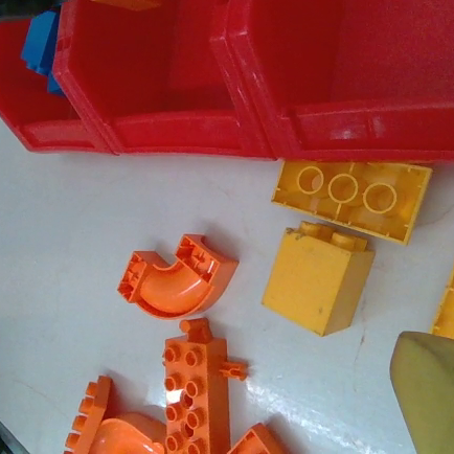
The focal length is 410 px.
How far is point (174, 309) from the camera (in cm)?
25.5
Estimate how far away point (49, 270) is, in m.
0.372
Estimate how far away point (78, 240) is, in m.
0.346
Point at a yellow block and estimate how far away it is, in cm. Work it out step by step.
Pixel: (316, 278)
Edge pixels: (274, 264), (360, 292)
Span in pixels = sqrt((360 - 274)^2 + (292 - 264)^2) = 90 px
Actual span ≈ 4.1 cm
Depth = focal length * actual span / span in pixels = 410 * 4.1 / 90 = 18.7 cm
